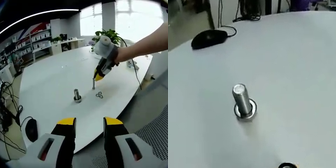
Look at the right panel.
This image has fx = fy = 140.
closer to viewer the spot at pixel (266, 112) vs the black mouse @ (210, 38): the spot at pixel (266, 112)
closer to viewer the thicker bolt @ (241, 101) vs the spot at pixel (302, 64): the thicker bolt @ (241, 101)
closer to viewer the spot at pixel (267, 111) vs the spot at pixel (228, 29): the spot at pixel (267, 111)
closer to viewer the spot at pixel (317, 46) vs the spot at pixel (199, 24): the spot at pixel (317, 46)
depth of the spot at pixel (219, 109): 23.7cm
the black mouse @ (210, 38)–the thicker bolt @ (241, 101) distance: 26.3cm
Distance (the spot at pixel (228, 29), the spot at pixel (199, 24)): 260.1cm
